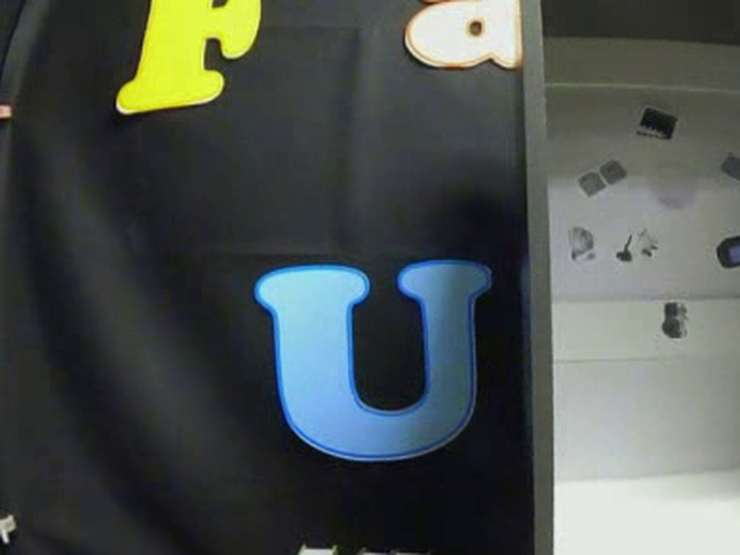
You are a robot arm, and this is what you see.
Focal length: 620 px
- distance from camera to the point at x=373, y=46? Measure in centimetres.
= 86.2
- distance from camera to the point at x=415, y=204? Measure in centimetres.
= 84.3
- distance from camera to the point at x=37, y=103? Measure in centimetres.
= 86.2
